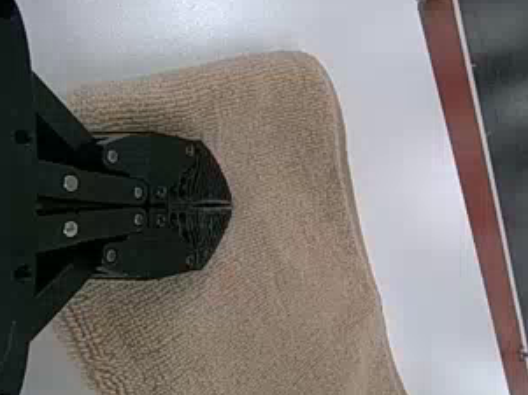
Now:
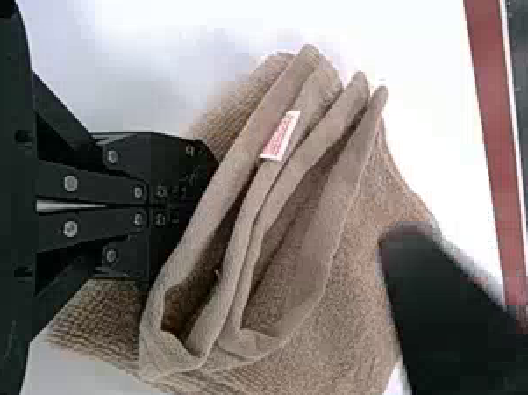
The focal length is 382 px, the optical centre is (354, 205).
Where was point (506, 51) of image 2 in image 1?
[474, 99]
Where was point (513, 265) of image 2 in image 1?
[501, 306]
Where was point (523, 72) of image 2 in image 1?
[492, 118]
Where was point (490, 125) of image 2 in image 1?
[465, 168]
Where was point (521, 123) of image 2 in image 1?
[495, 165]
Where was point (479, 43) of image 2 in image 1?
[448, 92]
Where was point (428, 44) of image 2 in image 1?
[395, 84]
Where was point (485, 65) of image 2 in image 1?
[455, 113]
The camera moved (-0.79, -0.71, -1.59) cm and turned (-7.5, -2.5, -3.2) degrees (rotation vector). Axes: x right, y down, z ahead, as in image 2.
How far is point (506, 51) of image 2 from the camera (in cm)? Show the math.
Match in image 1: (474, 99)
Lens distortion: small
With the camera's turn undone = (474, 99) rotated by (7.5, 2.5, 3.2) degrees = (506, 49)
Parallax in y = 49 - 51 = -2 px, too small to triangulate
Depth by eye ≈ 261.2 cm
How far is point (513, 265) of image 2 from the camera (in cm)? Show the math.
Match in image 1: (501, 306)
Lens distortion: small
With the camera's turn undone = (501, 306) rotated by (7.5, 2.5, 3.2) degrees = (512, 264)
Parallax in x = 512 - 513 = -1 px, too small to triangulate
Depth by eye ≈ 291.6 cm
